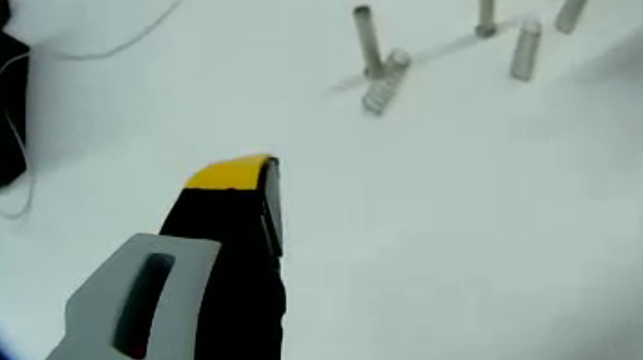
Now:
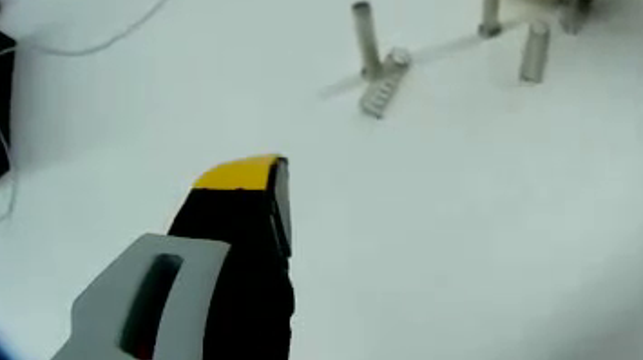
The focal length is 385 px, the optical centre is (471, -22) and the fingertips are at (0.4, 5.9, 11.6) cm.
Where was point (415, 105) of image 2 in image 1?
[416, 103]
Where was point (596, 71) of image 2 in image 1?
[589, 69]
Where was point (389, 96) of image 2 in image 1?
[391, 94]
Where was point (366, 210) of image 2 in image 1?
[366, 202]
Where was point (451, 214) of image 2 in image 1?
[447, 205]
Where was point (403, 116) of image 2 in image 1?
[403, 114]
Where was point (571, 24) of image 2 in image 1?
[564, 24]
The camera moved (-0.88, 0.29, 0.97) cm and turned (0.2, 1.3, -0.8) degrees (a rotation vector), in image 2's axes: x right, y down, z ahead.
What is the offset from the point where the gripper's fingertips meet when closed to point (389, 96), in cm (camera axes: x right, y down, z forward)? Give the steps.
Same point in image 1: (391, 94)
Lens distortion: small
Corrected for the turn = (391, 94) rotated by (-0.2, -1.3, 0.8) degrees = (380, 95)
Parallax in x = 380 - 389 = -9 px, too small to triangulate
Depth by eye: about 23.6 cm
Right of the camera: about -5.2 cm
Down from the camera: about 7.7 cm
Offset = (right, down, depth) - fingertips = (-5.2, 7.7, 23.6) - (0.4, 5.9, 11.6) = (-5.6, 1.8, 12.0) cm
Is that point where the fingertips would close? no
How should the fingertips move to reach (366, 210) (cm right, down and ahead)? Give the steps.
Same point in image 1: (366, 202)
Lens distortion: large, but it has little effect on this depth
Corrected for the turn = (366, 202) rotated by (-0.2, -1.3, 0.8) degrees = (353, 204)
Parallax in x = 353 - 366 = -13 px
Pixels from centre = 353 - 471 = -118 px
Depth = (focal length * move right - pixels from centre * move ahead) / parallax = (385 * (-0.88) - (-118) * 0.97) / (-13) = (-338.8 - (-114.46)) / (-13) = -224.34 / (-13) = 17.3 cm
Right of the camera: about -5.6 cm
Down from the camera: about 12.4 cm
Offset = (right, down, depth) - fingertips = (-5.6, 12.4, 17.3) - (0.4, 5.9, 11.6) = (-6.0, 6.5, 5.7) cm
Is that point where the fingertips would close? no
